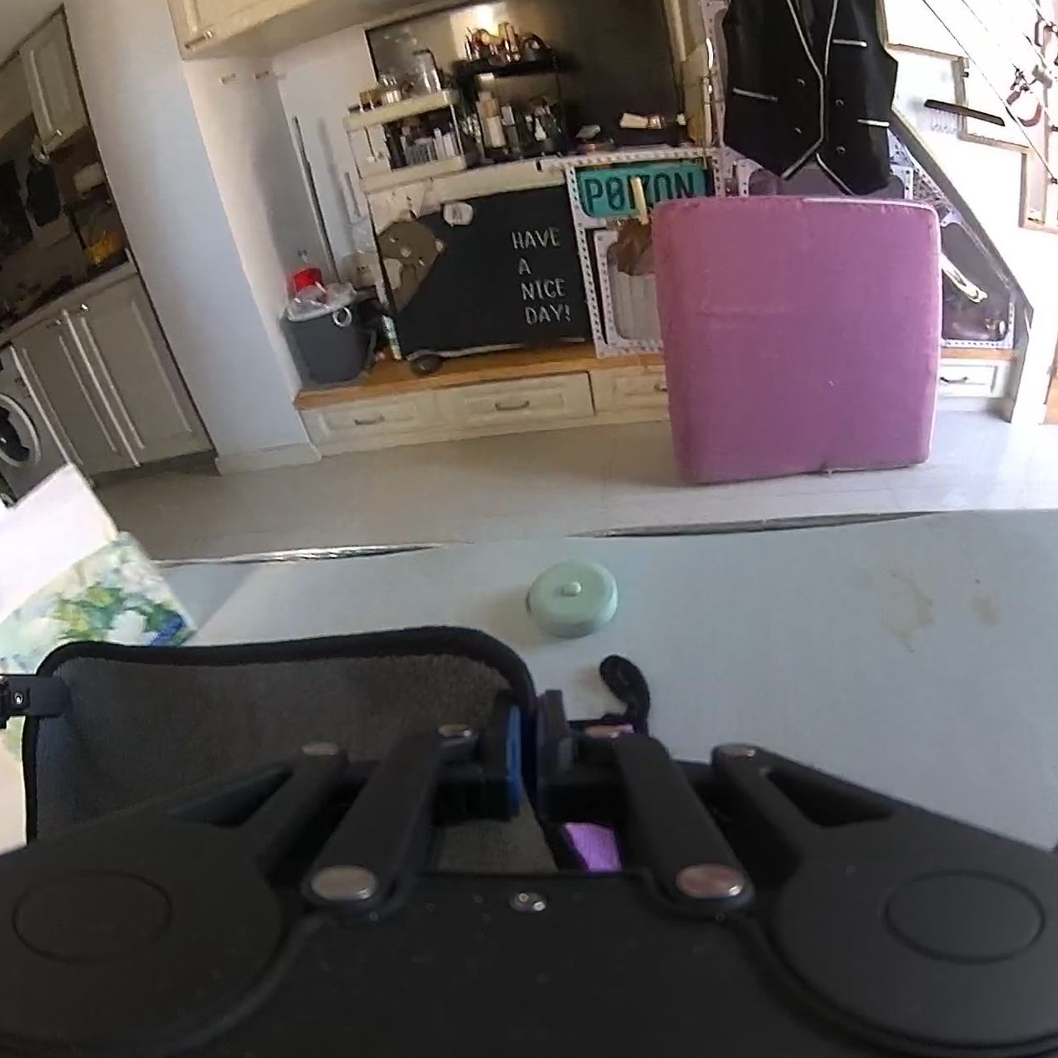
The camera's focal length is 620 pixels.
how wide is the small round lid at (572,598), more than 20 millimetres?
Yes
